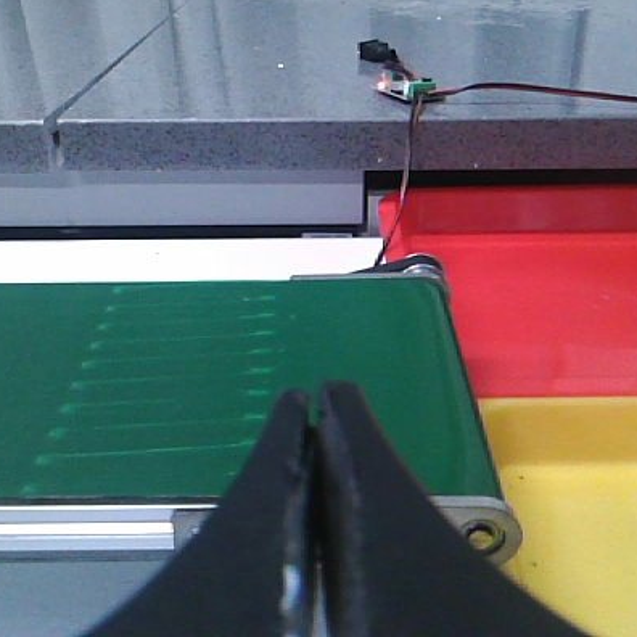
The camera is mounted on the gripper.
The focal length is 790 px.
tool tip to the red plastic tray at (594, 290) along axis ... 14.9 in
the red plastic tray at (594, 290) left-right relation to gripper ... right
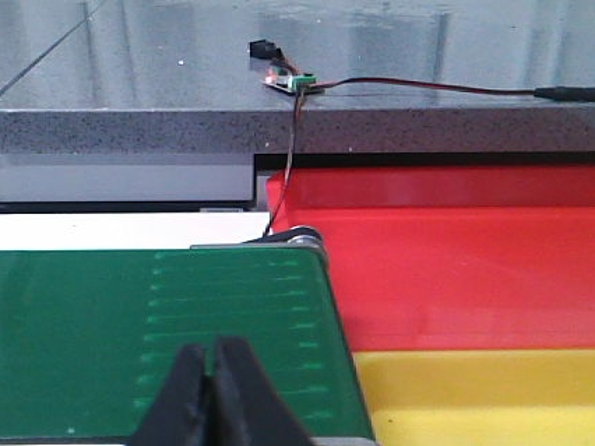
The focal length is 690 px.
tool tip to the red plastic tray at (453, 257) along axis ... 14.9 in
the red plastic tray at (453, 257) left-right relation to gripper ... right
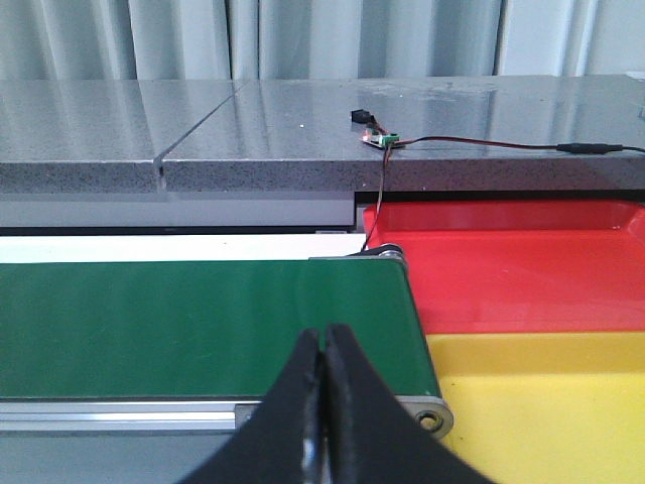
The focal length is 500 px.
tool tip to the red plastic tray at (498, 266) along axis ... 14.9 in
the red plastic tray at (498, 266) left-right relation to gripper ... right
